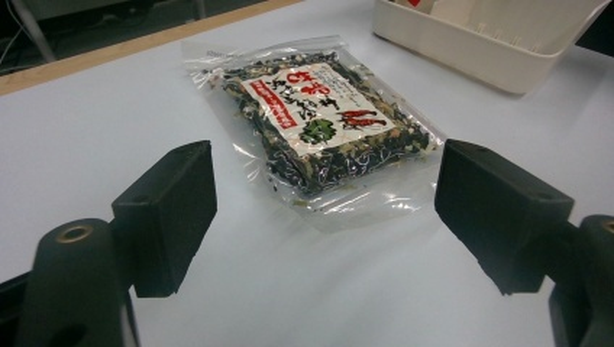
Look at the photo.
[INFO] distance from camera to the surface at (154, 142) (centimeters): 26
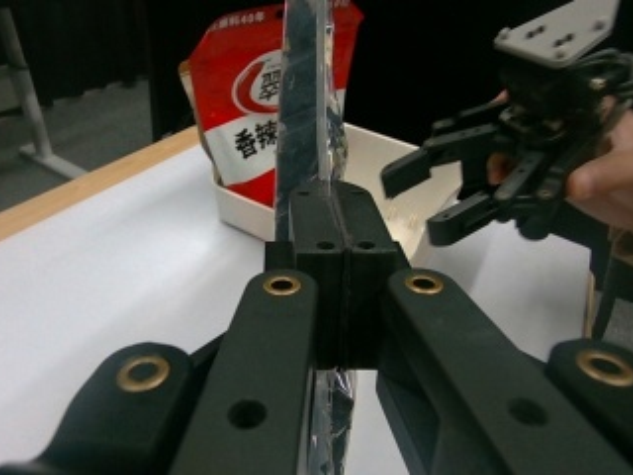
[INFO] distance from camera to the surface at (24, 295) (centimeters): 35
